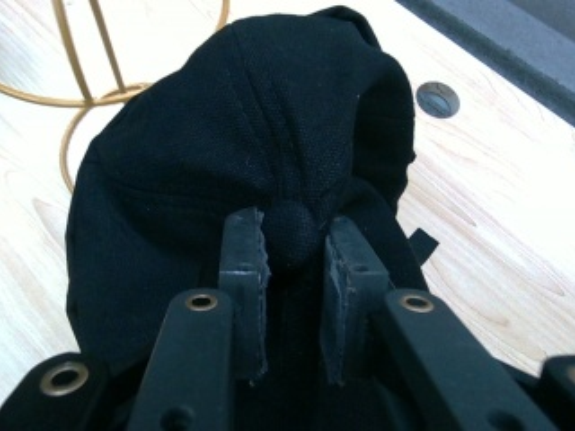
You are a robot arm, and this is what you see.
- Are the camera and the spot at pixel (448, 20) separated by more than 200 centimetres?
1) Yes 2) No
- 2) No
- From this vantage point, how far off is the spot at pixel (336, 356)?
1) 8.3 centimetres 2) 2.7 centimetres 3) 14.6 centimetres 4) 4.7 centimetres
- 1) 8.3 centimetres
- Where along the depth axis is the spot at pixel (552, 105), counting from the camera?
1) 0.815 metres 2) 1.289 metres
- 2) 1.289 metres
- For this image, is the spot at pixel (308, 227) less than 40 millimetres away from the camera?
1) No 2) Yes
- 1) No
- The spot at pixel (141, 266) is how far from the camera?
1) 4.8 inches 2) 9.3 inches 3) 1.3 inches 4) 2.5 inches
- 1) 4.8 inches
